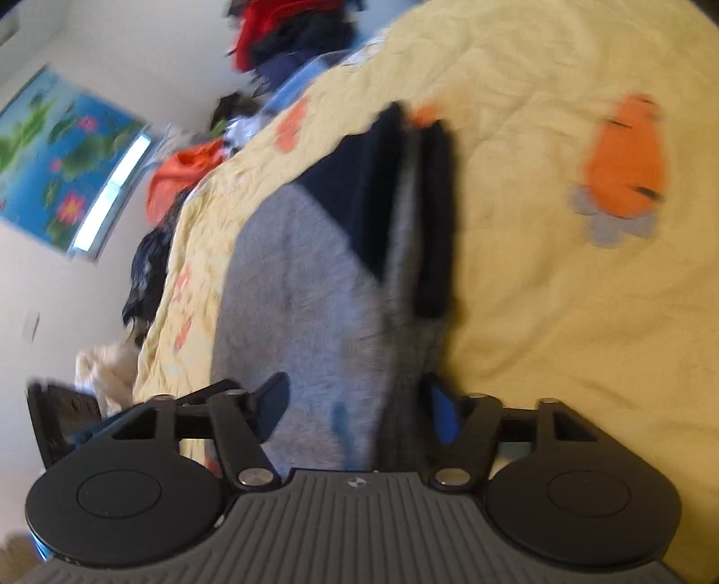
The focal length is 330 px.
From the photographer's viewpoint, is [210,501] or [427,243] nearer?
[210,501]

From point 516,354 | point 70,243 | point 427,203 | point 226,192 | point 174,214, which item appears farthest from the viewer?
point 70,243

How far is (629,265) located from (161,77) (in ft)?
10.84

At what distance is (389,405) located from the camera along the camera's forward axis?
12.3 cm

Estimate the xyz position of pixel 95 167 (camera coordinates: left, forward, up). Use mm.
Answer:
(1890, 1745, 974)

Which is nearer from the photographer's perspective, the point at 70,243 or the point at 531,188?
the point at 531,188

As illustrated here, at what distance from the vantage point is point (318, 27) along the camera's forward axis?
45.25 inches

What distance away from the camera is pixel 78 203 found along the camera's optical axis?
1664 millimetres

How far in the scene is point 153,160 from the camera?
1.89 meters

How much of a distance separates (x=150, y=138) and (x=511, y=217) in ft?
9.32

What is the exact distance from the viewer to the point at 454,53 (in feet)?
0.87

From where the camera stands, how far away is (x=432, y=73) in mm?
280

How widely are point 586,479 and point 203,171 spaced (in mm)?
1091

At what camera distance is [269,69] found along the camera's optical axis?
1327 millimetres

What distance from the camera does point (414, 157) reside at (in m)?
0.20

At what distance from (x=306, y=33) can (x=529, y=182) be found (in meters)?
1.58

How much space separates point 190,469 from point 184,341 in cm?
49.6

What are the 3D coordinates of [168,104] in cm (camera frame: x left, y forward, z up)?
(158.6, 215.6, 167.0)

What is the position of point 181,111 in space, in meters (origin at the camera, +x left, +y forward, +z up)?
(1.484, 2.243, 1.622)

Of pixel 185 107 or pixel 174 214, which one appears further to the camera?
pixel 185 107

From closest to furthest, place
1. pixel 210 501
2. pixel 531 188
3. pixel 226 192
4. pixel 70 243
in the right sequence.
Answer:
pixel 210 501 → pixel 531 188 → pixel 226 192 → pixel 70 243

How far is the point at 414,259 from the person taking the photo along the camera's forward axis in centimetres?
17.0

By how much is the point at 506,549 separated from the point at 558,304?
0.366 feet
